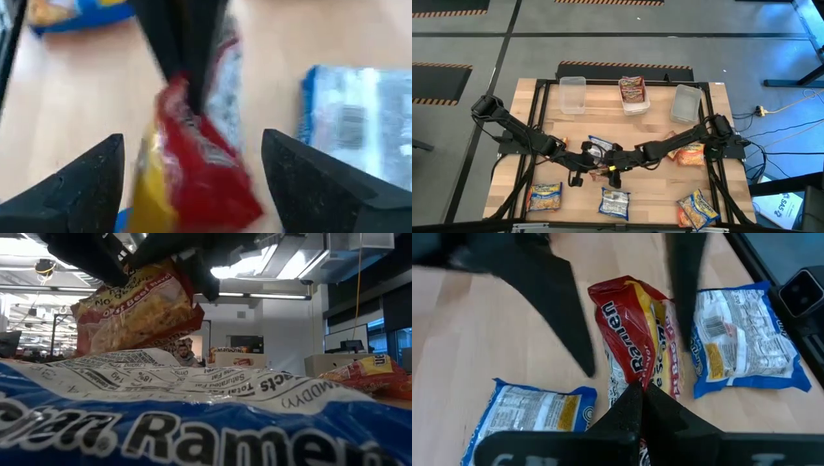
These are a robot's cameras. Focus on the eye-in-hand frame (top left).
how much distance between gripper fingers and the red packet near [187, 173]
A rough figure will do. Approximately 2 centimeters
